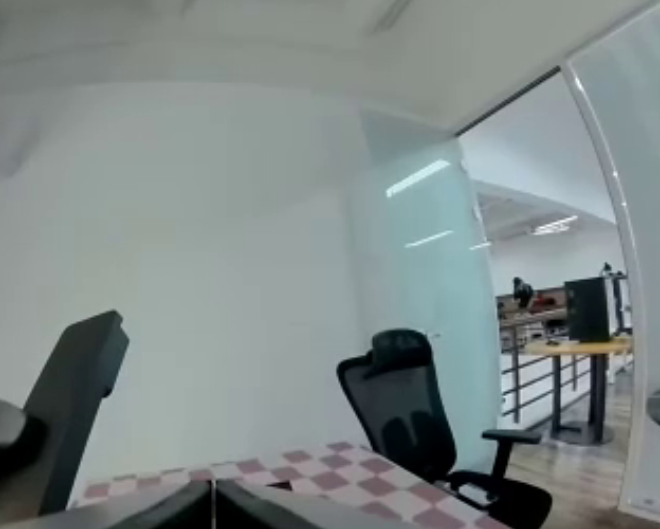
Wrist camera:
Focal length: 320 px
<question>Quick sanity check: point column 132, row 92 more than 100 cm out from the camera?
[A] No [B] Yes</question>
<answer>[B] Yes</answer>
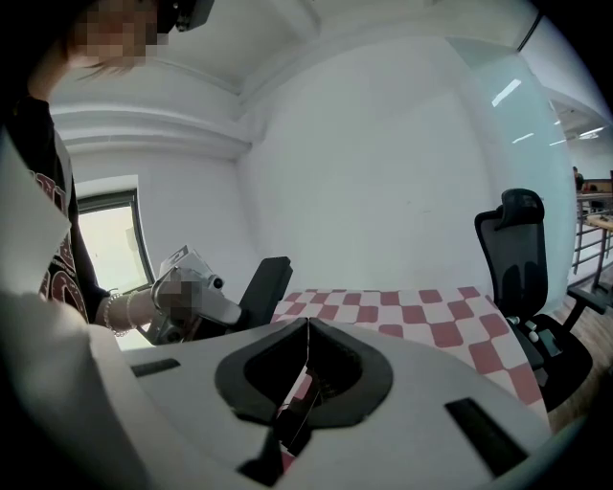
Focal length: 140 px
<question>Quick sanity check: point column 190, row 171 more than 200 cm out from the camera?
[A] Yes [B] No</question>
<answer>[B] No</answer>
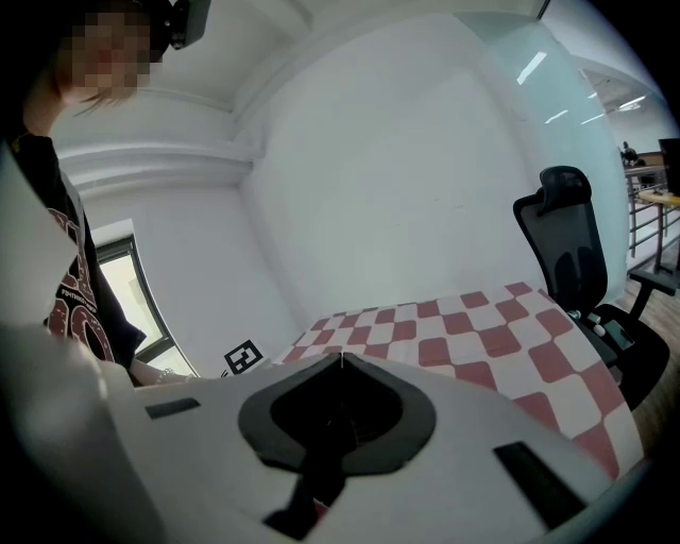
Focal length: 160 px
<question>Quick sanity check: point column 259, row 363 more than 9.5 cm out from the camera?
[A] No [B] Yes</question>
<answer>[B] Yes</answer>
